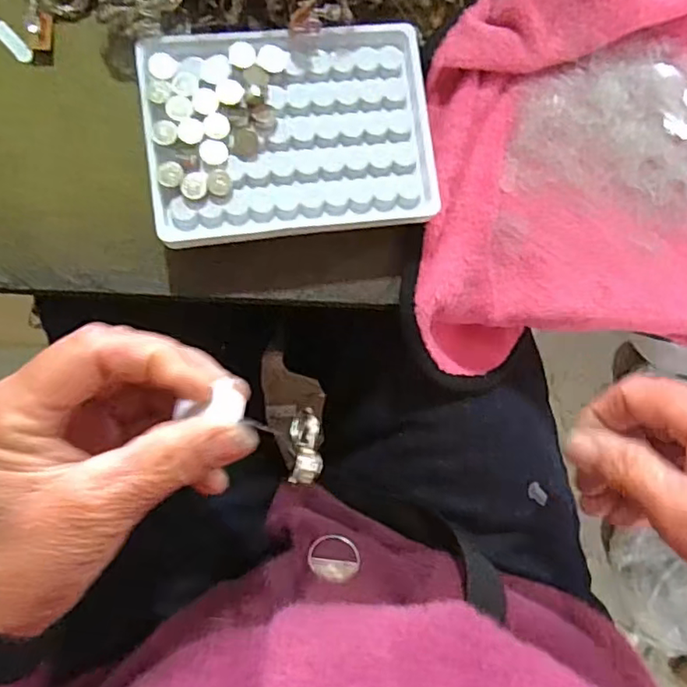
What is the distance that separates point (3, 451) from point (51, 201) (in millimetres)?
144

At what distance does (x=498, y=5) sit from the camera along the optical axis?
0.999 ft

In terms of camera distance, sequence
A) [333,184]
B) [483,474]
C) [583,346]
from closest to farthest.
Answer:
[333,184]
[483,474]
[583,346]

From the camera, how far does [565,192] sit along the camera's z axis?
1.035 feet

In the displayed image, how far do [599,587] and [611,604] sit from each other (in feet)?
0.104

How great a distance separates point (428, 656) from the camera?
212 millimetres

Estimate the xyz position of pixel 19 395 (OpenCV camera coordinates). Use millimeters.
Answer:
(-114, 18, 210)

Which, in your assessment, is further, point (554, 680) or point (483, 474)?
point (483, 474)

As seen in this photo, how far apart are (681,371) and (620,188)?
0.760m

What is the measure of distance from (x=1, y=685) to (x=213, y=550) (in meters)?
0.161

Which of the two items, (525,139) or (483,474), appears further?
(483,474)

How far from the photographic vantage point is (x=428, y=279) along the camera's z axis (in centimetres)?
29.6

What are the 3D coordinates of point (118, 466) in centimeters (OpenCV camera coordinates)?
(-8.0, 4.4, 21.4)

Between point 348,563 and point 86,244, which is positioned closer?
point 86,244

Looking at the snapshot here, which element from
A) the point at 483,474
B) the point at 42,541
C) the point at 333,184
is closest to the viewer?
the point at 42,541

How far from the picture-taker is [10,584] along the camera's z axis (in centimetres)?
20.1

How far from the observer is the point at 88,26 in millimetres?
293

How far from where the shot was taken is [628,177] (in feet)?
1.042

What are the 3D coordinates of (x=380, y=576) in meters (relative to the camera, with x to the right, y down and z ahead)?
(0.020, 0.128, 0.328)

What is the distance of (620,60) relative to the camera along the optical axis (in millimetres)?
318

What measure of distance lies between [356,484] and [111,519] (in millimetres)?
205

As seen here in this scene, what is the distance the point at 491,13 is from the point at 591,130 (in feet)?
0.260

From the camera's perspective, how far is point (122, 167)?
0.302 m
